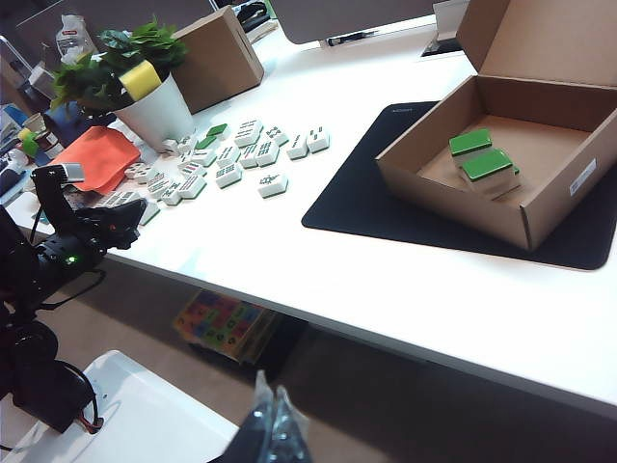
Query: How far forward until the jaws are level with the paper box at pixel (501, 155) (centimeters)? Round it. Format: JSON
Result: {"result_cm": 38}
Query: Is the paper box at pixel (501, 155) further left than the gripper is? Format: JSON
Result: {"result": false}
